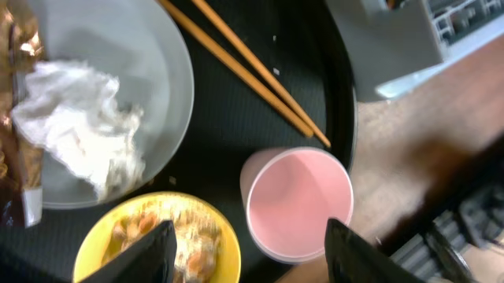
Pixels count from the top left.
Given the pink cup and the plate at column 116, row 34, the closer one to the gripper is the pink cup.
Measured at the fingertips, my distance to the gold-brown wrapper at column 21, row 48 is 214 millimeters.
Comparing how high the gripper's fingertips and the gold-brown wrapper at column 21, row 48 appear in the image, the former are lower.
